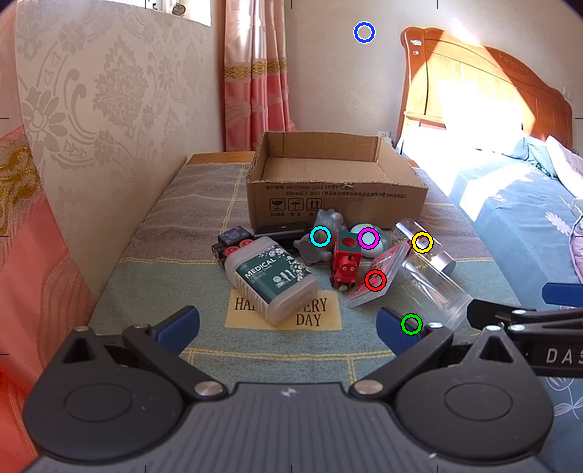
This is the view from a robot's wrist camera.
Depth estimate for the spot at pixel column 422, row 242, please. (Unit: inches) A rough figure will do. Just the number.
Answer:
12
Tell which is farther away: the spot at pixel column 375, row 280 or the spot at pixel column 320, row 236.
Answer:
spot at pixel column 320, row 236
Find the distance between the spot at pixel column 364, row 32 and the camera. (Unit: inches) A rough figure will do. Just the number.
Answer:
45
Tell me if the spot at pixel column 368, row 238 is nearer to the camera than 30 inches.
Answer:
Yes
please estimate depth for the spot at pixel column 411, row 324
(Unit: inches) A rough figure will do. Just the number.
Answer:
4
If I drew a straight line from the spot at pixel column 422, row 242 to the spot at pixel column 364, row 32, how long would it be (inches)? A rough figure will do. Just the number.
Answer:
58
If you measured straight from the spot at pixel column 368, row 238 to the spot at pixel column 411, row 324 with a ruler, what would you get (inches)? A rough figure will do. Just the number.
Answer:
10
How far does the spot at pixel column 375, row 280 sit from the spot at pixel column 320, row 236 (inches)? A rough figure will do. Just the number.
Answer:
3
